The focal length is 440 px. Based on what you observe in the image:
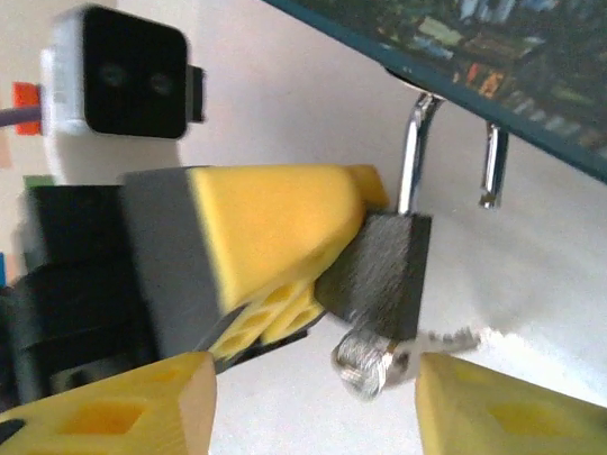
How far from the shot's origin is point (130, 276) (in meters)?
0.13

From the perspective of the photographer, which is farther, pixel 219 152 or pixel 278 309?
pixel 219 152

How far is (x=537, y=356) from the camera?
134 mm

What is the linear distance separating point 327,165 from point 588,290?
0.271 ft

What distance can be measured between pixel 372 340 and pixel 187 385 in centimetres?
4.1

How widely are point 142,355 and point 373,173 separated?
81 millimetres

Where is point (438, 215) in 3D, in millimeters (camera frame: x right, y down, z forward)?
(49, -5, 160)

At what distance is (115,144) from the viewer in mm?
152

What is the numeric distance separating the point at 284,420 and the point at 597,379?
18.7 cm

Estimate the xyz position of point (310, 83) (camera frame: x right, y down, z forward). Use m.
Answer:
(0.004, -0.071, 0.216)

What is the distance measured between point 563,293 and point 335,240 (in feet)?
0.25

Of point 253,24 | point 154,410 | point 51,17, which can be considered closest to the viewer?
point 154,410

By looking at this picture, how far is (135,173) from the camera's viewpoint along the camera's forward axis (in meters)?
0.12

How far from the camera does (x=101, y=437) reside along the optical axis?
0.203 ft

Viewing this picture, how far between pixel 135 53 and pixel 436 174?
0.374 ft

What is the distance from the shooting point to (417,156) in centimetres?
9.2

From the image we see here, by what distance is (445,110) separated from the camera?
0.503ft

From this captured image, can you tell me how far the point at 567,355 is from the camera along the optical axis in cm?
12.7

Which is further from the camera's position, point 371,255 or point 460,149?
point 460,149

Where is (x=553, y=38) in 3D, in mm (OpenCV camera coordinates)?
(30, -23, 52)

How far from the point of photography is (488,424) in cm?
6.5

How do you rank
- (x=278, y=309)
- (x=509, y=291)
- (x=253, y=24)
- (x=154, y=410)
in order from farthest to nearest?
(x=253, y=24), (x=509, y=291), (x=278, y=309), (x=154, y=410)

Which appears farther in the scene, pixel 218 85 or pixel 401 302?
pixel 218 85
